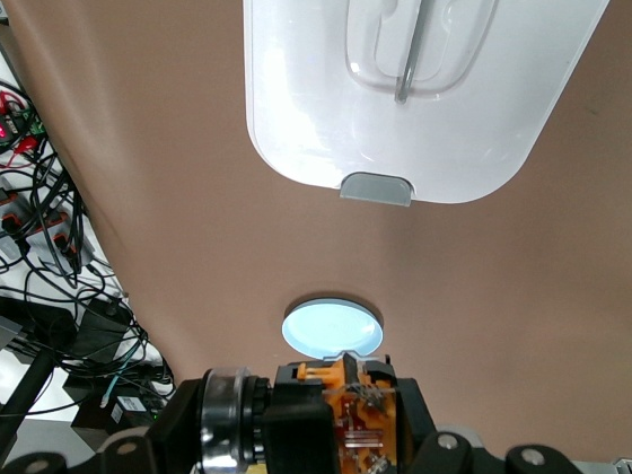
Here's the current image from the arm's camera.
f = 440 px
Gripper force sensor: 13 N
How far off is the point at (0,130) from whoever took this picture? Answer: 22.5 inches.
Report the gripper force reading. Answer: 13 N
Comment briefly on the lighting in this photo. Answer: Bright enough, with some glare
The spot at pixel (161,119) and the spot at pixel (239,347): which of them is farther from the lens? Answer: The spot at pixel (239,347).
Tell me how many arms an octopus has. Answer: An octopus has eight arms.
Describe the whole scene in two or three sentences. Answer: A brown surface holds a shiny white container with a grey tab on its edge and a small round pale blue object. A black and orange gripper reaches in from the bottom of the view. On the left, a tangle of black cables lies among dark boxes and other electronic parts.
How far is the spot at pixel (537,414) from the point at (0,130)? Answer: 45.4 inches.
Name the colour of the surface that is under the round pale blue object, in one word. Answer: Brown
